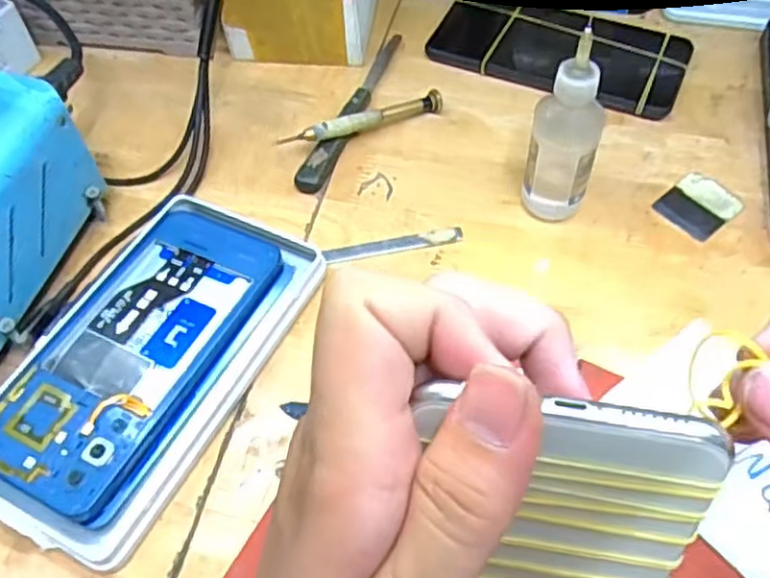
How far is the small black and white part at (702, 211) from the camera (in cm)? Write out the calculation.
Edge pixels: (652, 207), (743, 205)
Actual span parallel to the image plane ≈ 5.0 cm
Span in the image = √((743 − 652)² + (207 − 205)²) = 91 px
Focal length ≈ 720 px
Depth = focal length × actual span ÷ span in the image = 720 × 5.0 ÷ 91 = 39.6 cm
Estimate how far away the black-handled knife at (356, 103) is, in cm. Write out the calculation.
Edge pixels: (401, 38), (298, 191)
Actual span parallel to the image plane ≈ 11.5 cm
Span in the image = √((401 − 298)² + (191 − 38)²) = 184 px
Depth = focal length × actual span ÷ span in the image = 720 × 11.5 ÷ 184 = 45.0 cm
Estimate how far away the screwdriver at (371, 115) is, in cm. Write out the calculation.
Edge pixels: (276, 142), (442, 99)
Actual span parallel to the image plane ≈ 10.3 cm
Span in the image = √((442 − 276)² + (142 − 99)²) = 171 px
Depth = focal length × actual span ÷ span in the image = 720 × 10.3 ÷ 171 = 43.4 cm
